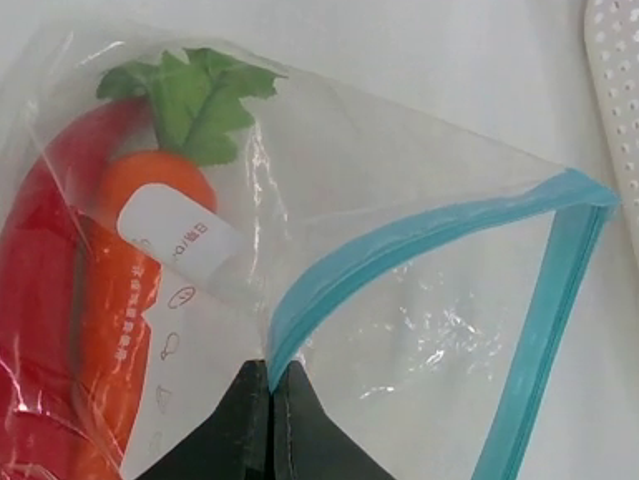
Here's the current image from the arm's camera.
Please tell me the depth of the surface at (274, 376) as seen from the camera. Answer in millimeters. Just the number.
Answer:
129
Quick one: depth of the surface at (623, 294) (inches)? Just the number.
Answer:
16.1
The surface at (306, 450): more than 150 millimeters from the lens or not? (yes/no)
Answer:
no
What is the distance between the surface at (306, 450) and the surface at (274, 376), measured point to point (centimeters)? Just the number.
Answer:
4.0
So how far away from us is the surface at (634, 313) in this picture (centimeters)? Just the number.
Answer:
41.5
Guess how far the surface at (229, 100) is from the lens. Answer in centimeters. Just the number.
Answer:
26.5
